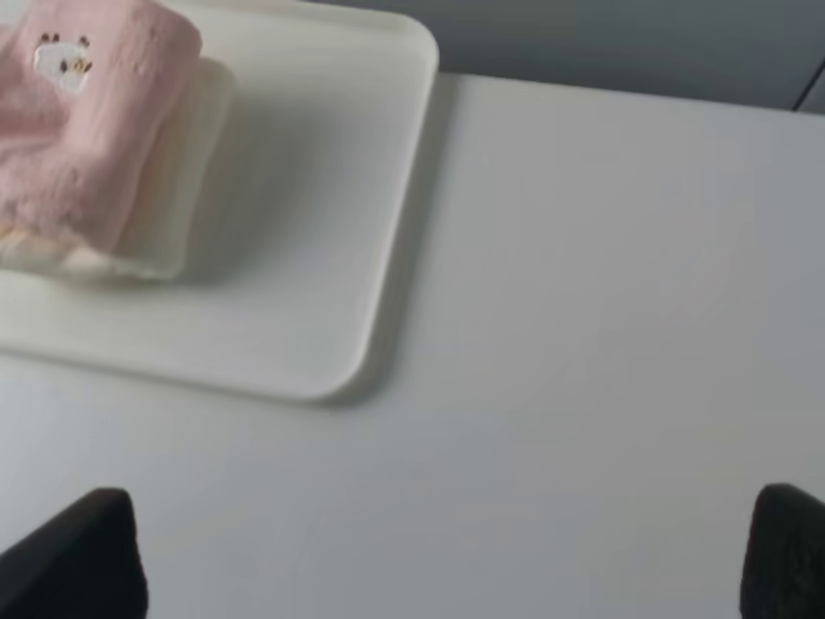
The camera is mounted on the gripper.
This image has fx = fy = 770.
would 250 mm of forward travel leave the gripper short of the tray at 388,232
Yep.
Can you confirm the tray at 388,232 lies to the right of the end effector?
Nope.
